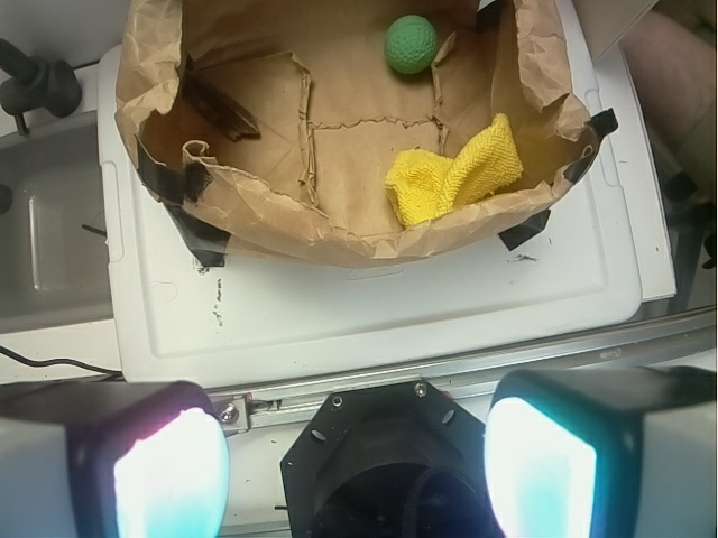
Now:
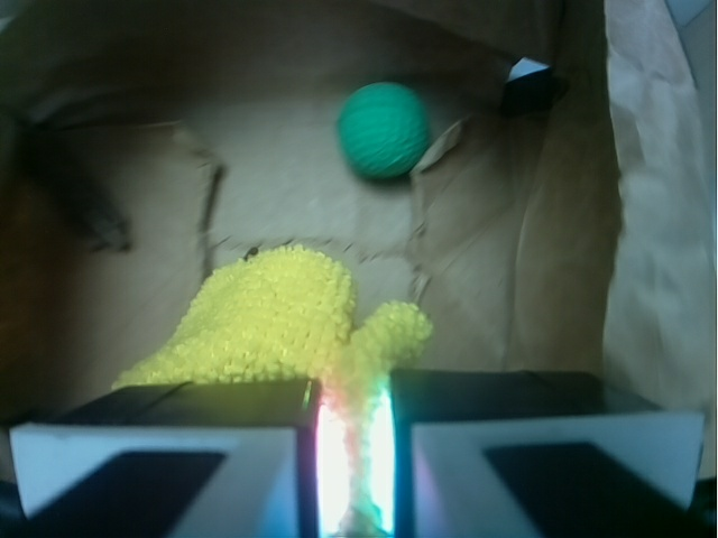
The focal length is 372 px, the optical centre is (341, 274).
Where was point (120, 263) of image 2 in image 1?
[255, 146]
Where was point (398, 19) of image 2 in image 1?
out of view
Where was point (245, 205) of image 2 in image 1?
[329, 102]
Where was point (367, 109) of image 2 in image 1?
[403, 29]
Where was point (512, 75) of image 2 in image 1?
[480, 6]
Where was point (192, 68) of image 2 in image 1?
[291, 21]
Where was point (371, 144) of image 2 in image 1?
[408, 48]
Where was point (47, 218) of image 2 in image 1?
[201, 124]
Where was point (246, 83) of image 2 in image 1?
[322, 29]
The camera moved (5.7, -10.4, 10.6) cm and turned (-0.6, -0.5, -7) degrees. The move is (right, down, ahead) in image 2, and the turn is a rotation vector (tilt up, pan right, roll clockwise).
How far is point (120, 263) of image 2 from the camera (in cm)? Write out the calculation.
In image 1: (255, 146)
Lens distortion: small
Corrected for the turn = (255, 146) rotated by (0.6, 0.5, 7) degrees = (275, 133)
Disparity in x = 275 - 120 = 155 px
Pixels from centre = 275 - 341 = -66 px
Depth = (focal length * move right - pixels from centre * move ahead) / disparity = (372 * 5.7 - (-66) * 10.6) / 155 = (2120.4 - (-699.6)) / 155 = 2820 / 155 = 18.2 cm
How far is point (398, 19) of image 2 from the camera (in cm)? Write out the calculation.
In image 1: out of view, so can't triangulate
Depth by eye: about 14.2 cm
